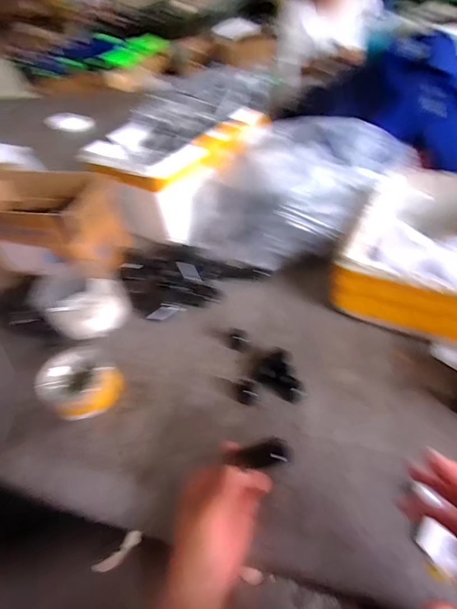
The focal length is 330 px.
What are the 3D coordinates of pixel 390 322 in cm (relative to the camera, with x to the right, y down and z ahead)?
(22.5, 2.5, 45.8)

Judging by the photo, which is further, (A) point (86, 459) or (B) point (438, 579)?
(A) point (86, 459)

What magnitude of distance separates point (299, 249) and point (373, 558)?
0.405m

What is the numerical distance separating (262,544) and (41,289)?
1.558 feet

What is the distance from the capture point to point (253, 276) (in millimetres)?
582

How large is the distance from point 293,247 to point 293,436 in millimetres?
293

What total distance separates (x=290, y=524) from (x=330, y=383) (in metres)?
0.171

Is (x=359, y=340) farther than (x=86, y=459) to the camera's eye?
Yes

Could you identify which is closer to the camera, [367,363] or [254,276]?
[367,363]

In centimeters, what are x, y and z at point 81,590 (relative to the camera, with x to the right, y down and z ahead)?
(-38.7, 75.5, 86.7)

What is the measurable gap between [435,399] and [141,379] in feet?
1.250

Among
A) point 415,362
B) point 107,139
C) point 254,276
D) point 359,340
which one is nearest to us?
point 415,362

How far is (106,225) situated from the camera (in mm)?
632

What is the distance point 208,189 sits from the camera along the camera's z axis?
0.570 m

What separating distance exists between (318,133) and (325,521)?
56.9 centimetres

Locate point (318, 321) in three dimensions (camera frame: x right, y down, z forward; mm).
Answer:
(141, 27, 514)

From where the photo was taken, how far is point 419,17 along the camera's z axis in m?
0.977

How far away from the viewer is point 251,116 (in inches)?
26.16

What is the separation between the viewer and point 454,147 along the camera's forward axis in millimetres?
679

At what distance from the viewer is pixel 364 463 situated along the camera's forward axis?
1.205 feet

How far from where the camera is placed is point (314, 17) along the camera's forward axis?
1.381 meters

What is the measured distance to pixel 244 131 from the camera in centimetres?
62.5

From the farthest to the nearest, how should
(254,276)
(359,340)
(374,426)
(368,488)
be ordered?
1. (254,276)
2. (359,340)
3. (374,426)
4. (368,488)
